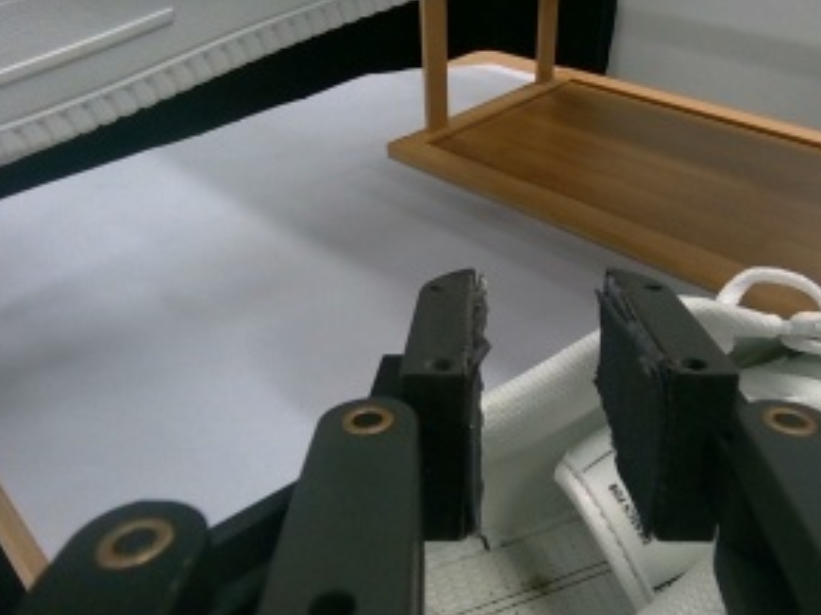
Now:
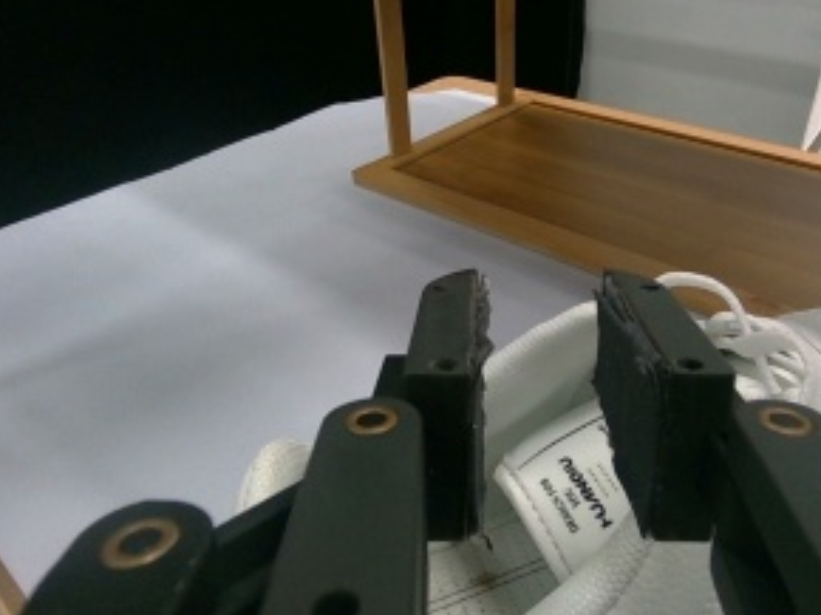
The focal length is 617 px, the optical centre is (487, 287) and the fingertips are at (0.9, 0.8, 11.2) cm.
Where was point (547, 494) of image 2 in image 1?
[617, 500]
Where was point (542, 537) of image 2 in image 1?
[608, 544]
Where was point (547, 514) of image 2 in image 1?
[617, 521]
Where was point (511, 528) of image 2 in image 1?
[563, 531]
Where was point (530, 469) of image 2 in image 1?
[597, 472]
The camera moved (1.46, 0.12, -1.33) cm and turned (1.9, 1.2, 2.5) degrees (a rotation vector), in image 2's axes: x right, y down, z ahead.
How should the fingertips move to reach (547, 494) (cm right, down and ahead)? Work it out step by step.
Match in image 1: (617, 500)
Lens distortion: small
With the camera's turn undone = (617, 500) rotated by (-1.9, -1.2, -2.5) degrees = (615, 517)
Disparity in x = 615 − 547 = 68 px
Pixels from centre = 615 − 487 = 128 px
Depth = (focal length × move right − pixels from centre × move ahead) / disparity = (617 × 1.46 − 128 × (-1.33)) / 68 = (900.82 − (-170.24)) / 68 = 1071.06 / 68 = 15.8 cm
Right of the camera = (x − centre x) × depth / focal length = (547 − 487) × 15.8 / 617 = 1.5 cm
Down from the camera = (y − centre y) × depth / focal length = (494 − 287) × 15.8 / 617 = 5.3 cm
From the fingertips = (right, down, depth) − fingertips = (1.5, 5.3, 15.8) − (0.9, 0.8, 11.2) = (0.6, 4.5, 4.6) cm
If I closed now, would that point be between the fingertips? no
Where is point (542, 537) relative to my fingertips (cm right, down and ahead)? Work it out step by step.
Match in image 1: (608, 544)
Lens distortion: small
With the camera's turn undone = (608, 544) rotated by (-1.9, -1.2, -2.5) degrees = (608, 562)
Disparity in x = 608 − 542 = 66 px
Pixels from centre = 608 − 487 = 121 px
Depth = (focal length × move right − pixels from centre × move ahead) / disparity = (617 × 1.46 − 121 × (-1.33)) / 66 = (900.82 − (-160.93)) / 66 = 1061.75 / 66 = 16.1 cm
Right of the camera = (x − centre x) × depth / focal length = (542 − 487) × 16.1 / 617 = 1.4 cm
Down from the camera = (y − centre y) × depth / focal length = (537 − 287) × 16.1 / 617 = 6.5 cm
From the fingertips = (right, down, depth) − fingertips = (1.4, 6.5, 16.1) − (0.9, 0.8, 11.2) = (0.5, 5.7, 4.9) cm
If I closed now, would that point be between the fingertips? no
